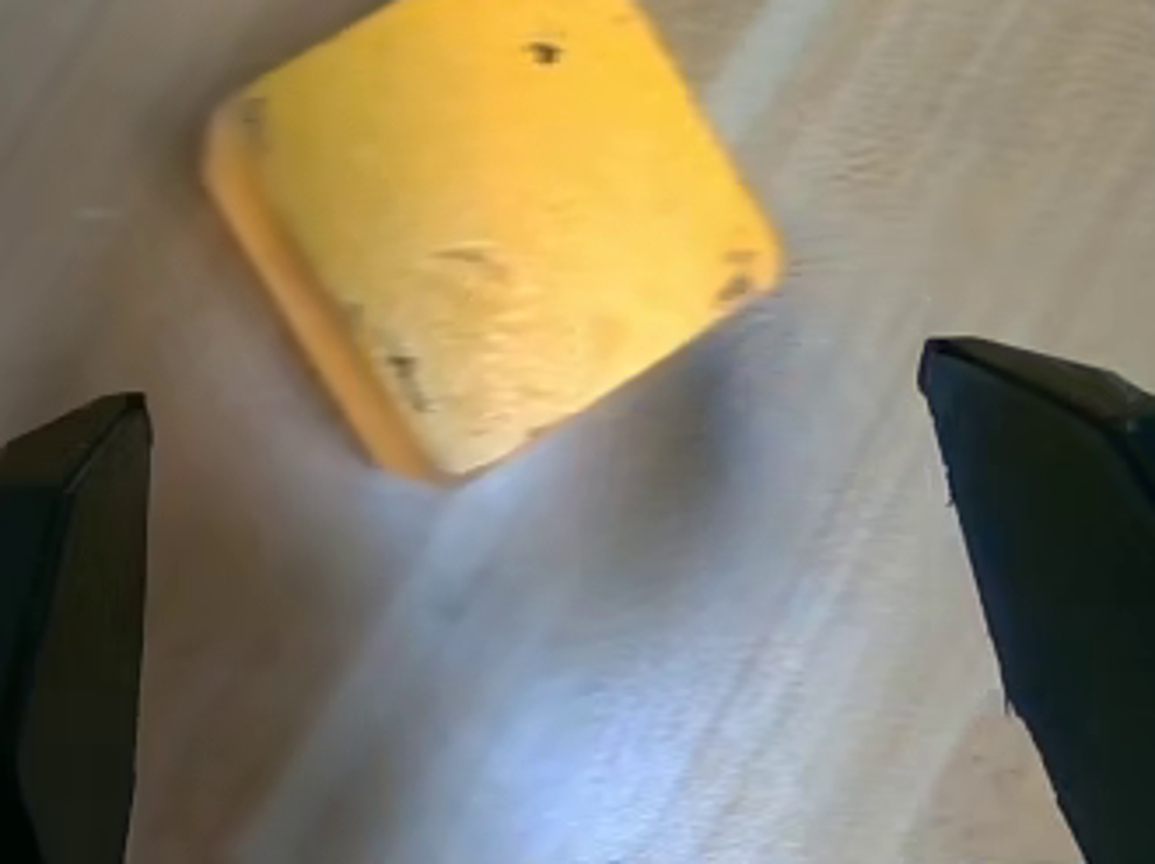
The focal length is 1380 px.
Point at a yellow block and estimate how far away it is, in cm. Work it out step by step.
Pixel: (484, 197)
Edge pixels: (374, 15), (601, 393)
Span in pixels = √((601 - 374)² + (393 - 15)²) = 441 px
Physical span ≈ 3.9 cm
Distance from the camera = focal length × physical span / span in pixels = 1380 × 3.9 / 441 = 12.2 cm
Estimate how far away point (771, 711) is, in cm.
16.5
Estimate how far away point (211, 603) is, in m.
0.16
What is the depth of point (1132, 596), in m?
0.09
